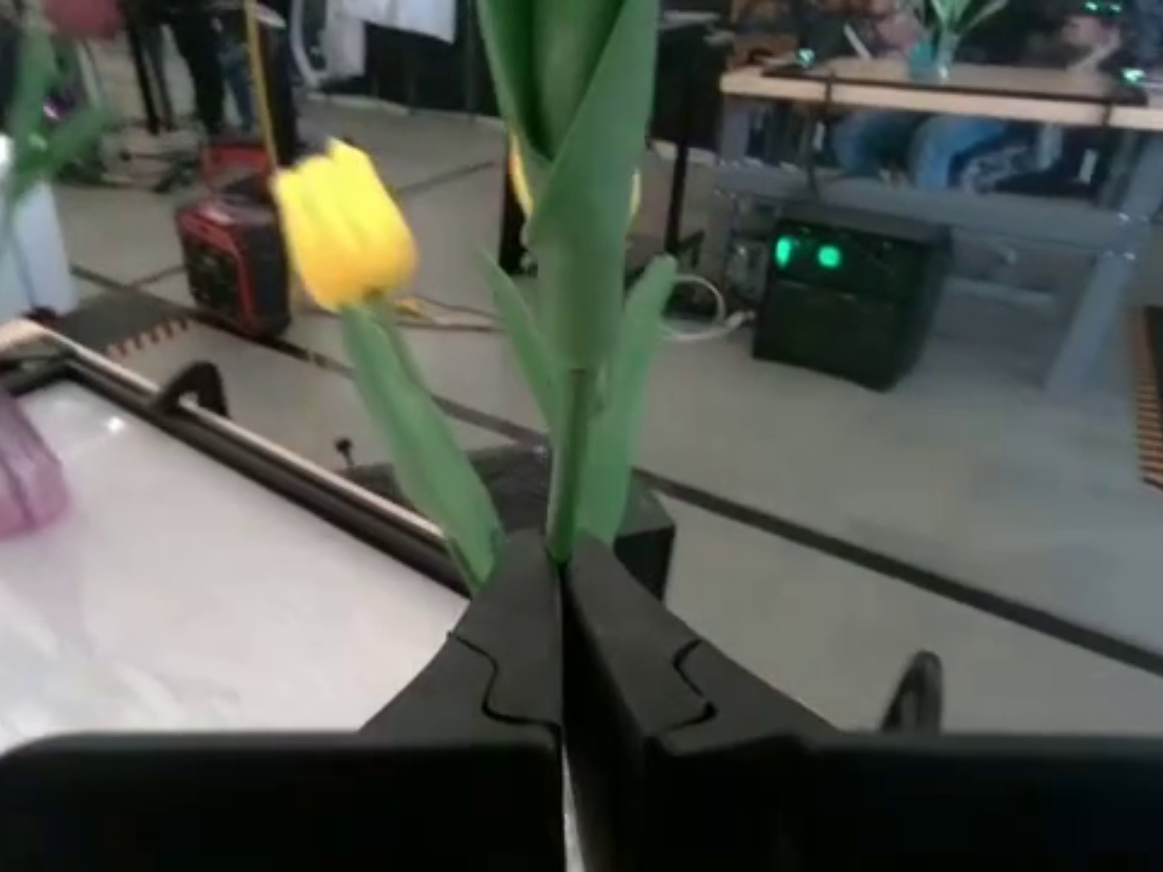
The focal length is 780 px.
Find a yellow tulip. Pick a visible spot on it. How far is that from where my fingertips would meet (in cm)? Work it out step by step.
Where the fingertips would meet: pixel (558, 574), depth ≈ 10.9 cm
Yellow tulip: pixel (342, 221), depth ≈ 21.8 cm
Ahead = object depth - fingertip depth = 21.8 - 10.9 = 10.9 cm
Right of the fingertips ≈ -5.0 cm
Down from the fingertips ≈ -8.0 cm
Distance = sqrt(ahead^2 + right^2 + down^2) = sqrt(10.9^2 + (-5.0)^2 + (-8.0)^2) = 14.4 cm
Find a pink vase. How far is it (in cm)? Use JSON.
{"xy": [10, 483], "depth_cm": 53.5}
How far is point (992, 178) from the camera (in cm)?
246.1
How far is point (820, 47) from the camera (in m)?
2.857
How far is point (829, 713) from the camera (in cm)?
141.7
